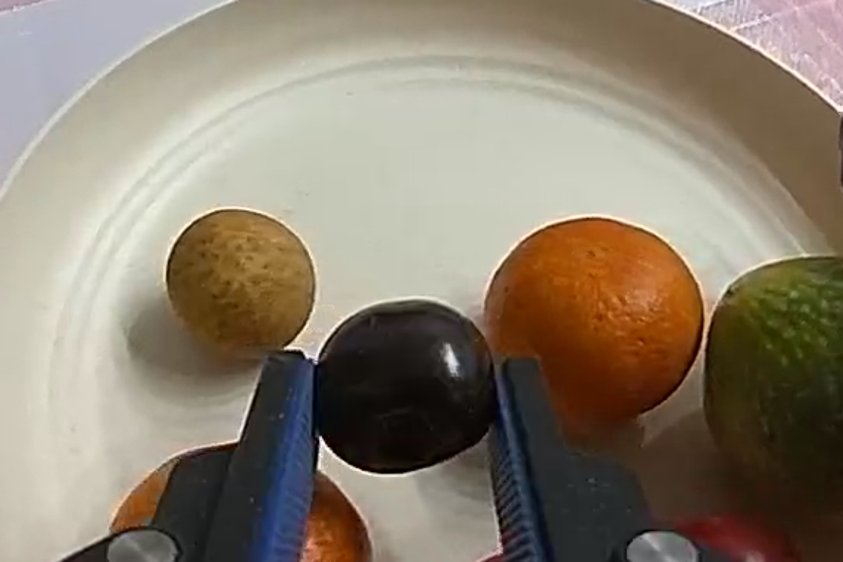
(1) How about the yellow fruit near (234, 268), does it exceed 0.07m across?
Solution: no
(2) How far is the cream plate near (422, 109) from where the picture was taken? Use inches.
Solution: 9.7in
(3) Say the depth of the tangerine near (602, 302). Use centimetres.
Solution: 16.9cm
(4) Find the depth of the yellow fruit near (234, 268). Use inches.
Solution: 7.1in
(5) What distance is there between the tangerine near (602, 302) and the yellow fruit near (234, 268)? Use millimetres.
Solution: 73mm
